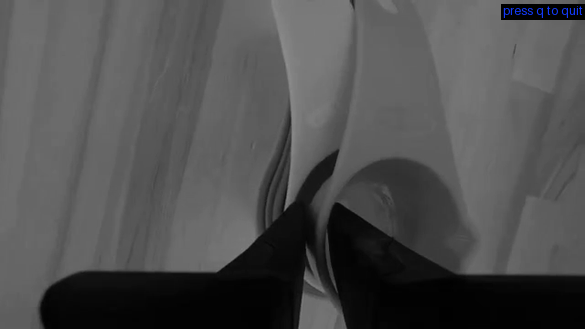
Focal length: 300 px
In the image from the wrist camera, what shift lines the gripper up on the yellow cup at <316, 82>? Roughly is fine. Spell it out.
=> zero centimetres left; five centimetres up
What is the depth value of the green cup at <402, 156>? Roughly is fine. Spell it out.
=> ten centimetres
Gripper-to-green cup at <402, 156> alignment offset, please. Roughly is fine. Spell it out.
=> three centimetres right; two centimetres up
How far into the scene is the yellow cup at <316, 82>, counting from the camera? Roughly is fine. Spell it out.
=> ten centimetres
